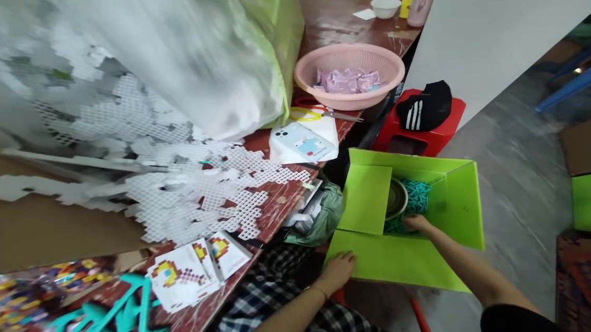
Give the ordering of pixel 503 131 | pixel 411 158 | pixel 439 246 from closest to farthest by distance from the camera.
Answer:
pixel 439 246
pixel 411 158
pixel 503 131

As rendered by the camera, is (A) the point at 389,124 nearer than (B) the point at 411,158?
No

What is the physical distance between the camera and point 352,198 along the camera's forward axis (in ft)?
1.985

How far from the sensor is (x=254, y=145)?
470 mm

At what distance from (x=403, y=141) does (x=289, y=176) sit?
3.146 feet

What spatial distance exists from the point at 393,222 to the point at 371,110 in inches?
35.89

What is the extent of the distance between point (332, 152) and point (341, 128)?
0.089 metres

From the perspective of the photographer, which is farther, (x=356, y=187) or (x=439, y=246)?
(x=356, y=187)

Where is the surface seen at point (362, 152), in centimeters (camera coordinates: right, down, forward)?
(22.6, -6.3, 55.4)

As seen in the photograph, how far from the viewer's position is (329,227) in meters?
0.567

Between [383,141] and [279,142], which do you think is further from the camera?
[383,141]

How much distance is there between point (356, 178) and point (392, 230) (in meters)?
0.429

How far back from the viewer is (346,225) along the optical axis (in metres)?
0.574

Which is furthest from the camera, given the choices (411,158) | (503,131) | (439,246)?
(503,131)

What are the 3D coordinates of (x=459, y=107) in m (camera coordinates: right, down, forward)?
(0.601, -0.302, 0.480)

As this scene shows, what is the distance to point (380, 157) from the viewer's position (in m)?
0.521

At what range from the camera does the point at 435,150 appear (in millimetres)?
564

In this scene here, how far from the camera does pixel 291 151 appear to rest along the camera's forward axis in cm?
41.4

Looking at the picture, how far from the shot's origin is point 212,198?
0.399 metres

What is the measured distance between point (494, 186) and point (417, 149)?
0.543 metres

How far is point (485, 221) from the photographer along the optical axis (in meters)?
0.608

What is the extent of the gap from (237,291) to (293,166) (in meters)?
0.391

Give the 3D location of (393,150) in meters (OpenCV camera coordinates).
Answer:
(0.662, -0.155, 1.038)
